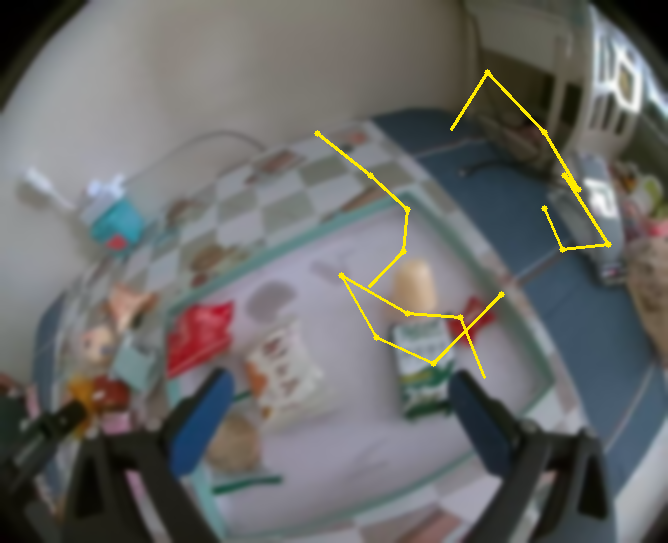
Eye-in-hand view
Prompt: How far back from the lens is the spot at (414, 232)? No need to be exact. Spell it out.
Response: Two hundred fifty-two millimetres

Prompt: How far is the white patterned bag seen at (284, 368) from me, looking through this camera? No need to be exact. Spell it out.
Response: One hundred eighty-nine millimetres

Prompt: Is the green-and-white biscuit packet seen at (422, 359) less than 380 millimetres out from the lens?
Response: Yes

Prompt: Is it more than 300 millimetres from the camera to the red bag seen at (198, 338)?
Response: No

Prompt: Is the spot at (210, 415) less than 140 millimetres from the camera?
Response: Yes

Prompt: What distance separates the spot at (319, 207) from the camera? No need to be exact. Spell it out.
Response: Two hundred ninety-seven millimetres

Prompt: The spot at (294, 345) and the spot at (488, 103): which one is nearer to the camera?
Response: The spot at (294, 345)

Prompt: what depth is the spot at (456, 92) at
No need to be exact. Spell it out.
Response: Three hundred eighty-six millimetres

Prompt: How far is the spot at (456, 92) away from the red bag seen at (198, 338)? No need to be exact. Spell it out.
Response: Six hundred thirty-seven millimetres

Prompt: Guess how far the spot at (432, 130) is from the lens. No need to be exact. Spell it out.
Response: Three hundred fifty-seven millimetres

